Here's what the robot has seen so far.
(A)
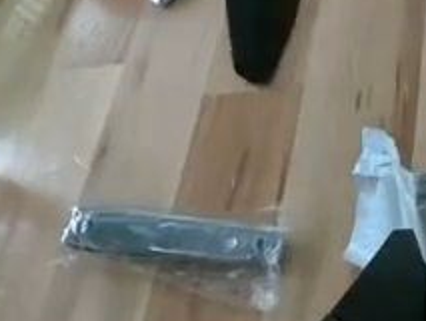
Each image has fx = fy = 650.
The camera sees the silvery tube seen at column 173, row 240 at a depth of 8.8 in.
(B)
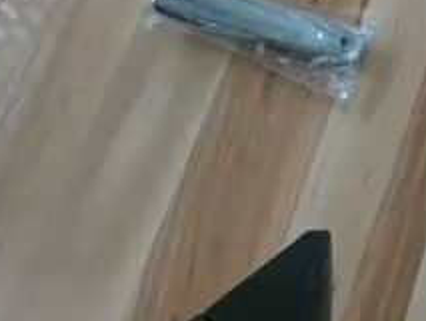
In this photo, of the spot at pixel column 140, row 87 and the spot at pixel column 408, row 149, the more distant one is the spot at pixel column 140, row 87.
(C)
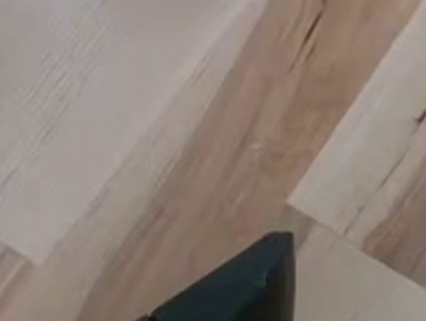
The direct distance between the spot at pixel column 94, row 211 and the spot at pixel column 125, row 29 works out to 2.2 in.
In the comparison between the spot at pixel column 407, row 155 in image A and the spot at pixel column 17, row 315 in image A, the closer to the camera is the spot at pixel column 407, row 155 in image A.
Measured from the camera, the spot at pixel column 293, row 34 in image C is 7.5 in away.
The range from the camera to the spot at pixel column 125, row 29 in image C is 7.9 in.
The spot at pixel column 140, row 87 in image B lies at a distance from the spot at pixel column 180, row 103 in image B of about 0.7 in.
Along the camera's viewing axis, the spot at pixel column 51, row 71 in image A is 12.4 in out.
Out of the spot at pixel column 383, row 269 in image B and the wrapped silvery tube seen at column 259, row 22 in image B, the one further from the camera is the wrapped silvery tube seen at column 259, row 22 in image B.
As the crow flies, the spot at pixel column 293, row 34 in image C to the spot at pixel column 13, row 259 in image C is 3.8 in.
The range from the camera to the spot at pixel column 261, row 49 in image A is 4.3 in.
